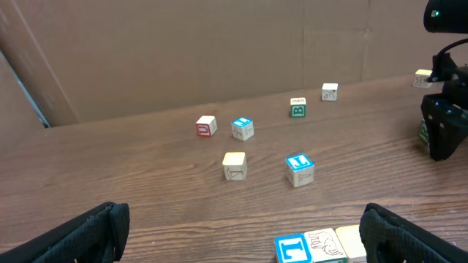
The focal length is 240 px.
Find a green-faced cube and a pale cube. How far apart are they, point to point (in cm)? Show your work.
Green-faced cube: pixel (297, 101), depth ≈ 47.3 cm
Pale cube: pixel (235, 161), depth ≈ 34.0 cm
Gap across the image ≈ 16.2 cm
Depth gap = 47.3 - 34.0 = 13.3 cm
Straight-line distance = √(gap across the image² + depth gap²) = √(16.2² + 13.3²) = 21.0 cm
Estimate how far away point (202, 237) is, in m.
0.276
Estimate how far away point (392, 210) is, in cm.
26.7
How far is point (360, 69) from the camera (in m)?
0.580
